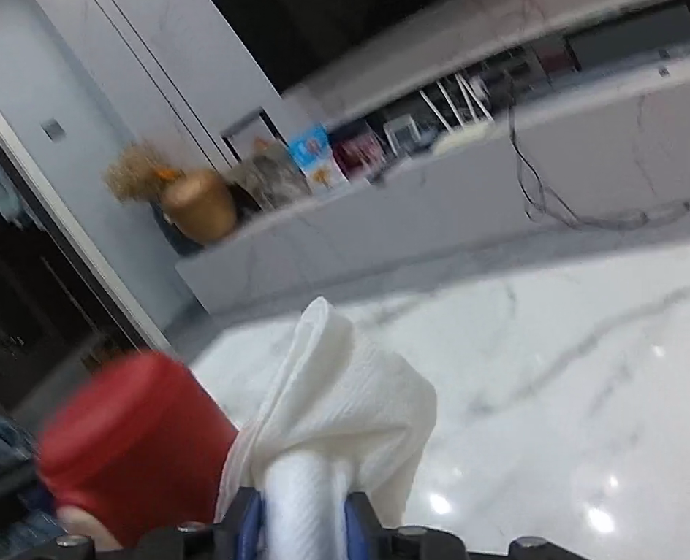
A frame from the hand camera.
Does the camera see the surface at <41, 390> at a greater distance than the surface at <479, 219>? Yes
Checking: how far is the surface at <506, 95> from my camera right now? (in centimetres) Tell me briefly. 148cm.
what depth is the surface at <416, 337> at
(in centimetres) Tell me briefly. Approximately 48cm.
What's the camera's distance to the surface at <238, 28>? (in centimetres) Tell me briefly. Close to 172cm.
Depth to the surface at <515, 420>, please. (in centimetres) Tell me briefly. Its depth is about 32cm.
depth from camera for the surface at <78, 229>
(in centimetres) Tell me briefly. Estimated at 234cm.
